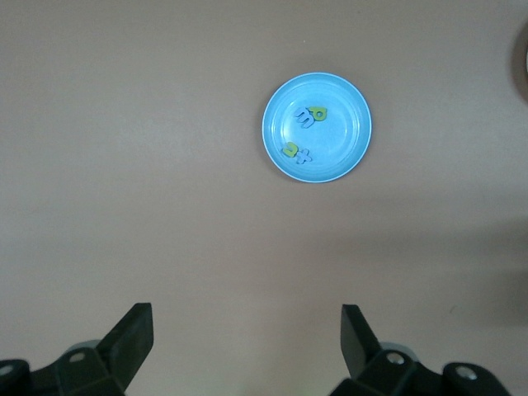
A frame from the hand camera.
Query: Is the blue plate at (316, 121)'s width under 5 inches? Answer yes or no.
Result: no
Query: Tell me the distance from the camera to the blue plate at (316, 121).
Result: That's 23.6 inches.
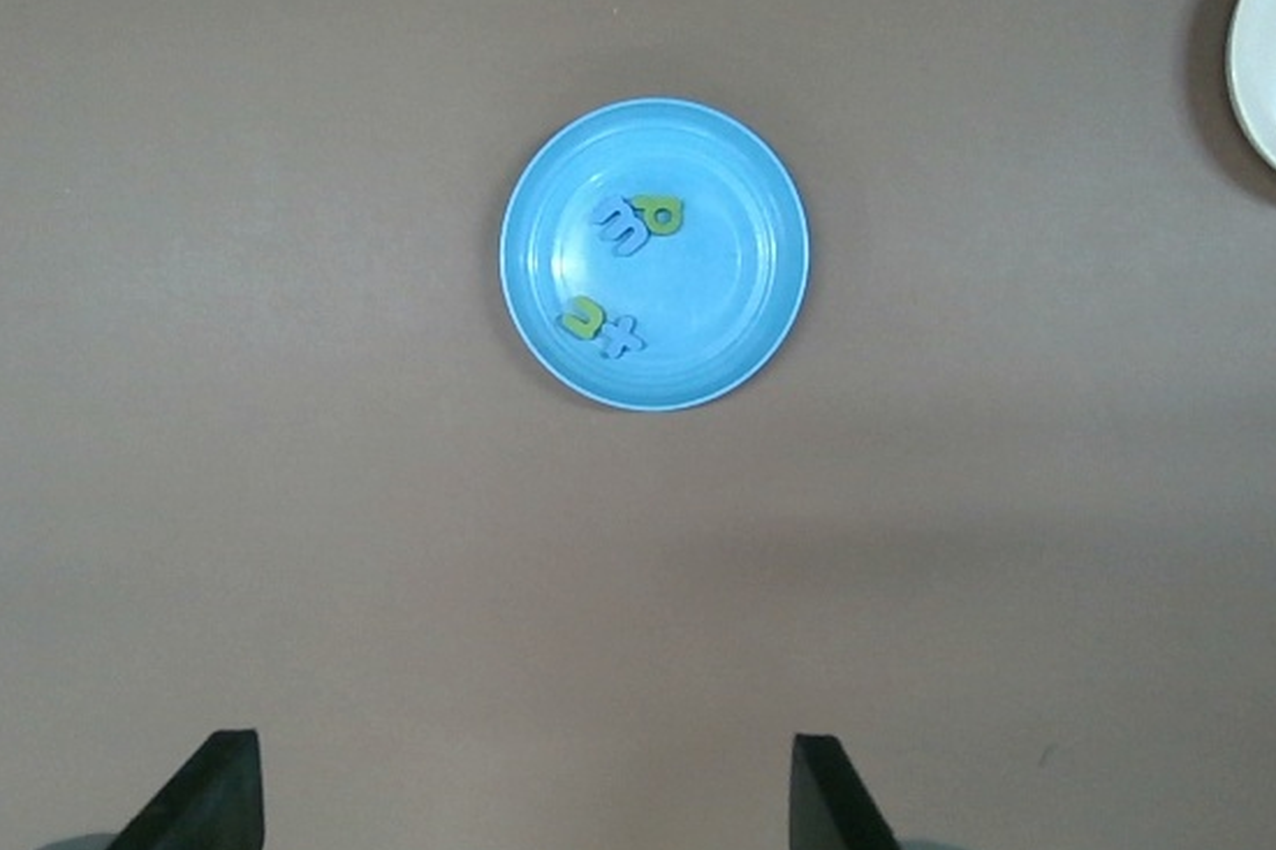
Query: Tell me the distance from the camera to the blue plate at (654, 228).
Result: That's 23.3 inches.
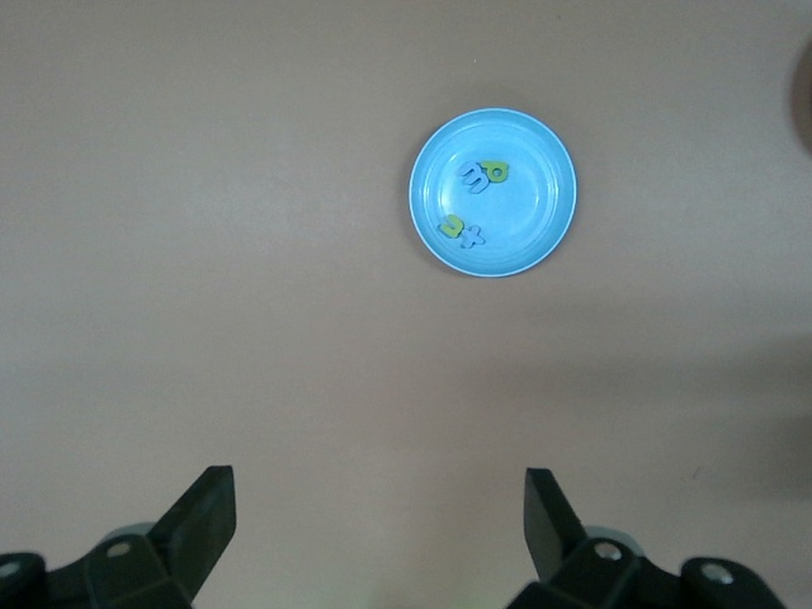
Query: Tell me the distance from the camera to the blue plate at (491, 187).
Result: That's 23.8 inches.
